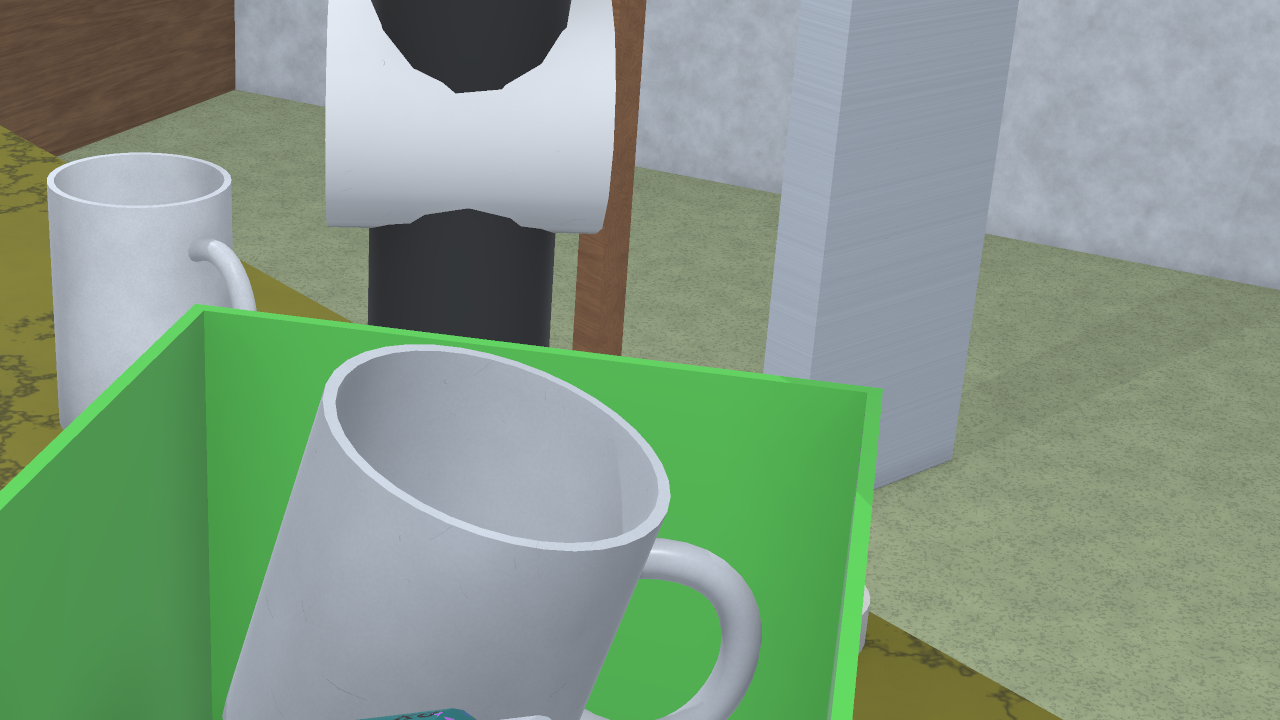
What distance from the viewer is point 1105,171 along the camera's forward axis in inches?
155.07

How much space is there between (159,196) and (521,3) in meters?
0.296

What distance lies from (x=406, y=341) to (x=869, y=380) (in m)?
2.293

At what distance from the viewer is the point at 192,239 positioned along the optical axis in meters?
0.822

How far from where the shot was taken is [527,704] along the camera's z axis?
1.452ft

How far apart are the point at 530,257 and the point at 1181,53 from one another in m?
3.330

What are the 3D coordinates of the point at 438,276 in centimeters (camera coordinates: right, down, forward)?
(-7.3, -3.0, 70.2)

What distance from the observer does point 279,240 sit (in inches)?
147.46

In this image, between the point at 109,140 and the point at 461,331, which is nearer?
the point at 461,331

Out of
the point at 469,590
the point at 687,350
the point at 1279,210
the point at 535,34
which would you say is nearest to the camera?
the point at 469,590

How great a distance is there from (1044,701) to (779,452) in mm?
1955

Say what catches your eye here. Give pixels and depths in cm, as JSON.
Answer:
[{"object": "mug", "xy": [456, 589], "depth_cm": 42.0}]

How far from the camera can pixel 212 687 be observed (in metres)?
0.606

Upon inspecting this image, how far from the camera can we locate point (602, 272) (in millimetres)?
2562

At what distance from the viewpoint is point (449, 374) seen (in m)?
0.486

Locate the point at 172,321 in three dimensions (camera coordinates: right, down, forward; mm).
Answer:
(-201, -17, 830)

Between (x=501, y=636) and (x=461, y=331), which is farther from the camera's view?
(x=461, y=331)

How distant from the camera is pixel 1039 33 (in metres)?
3.897
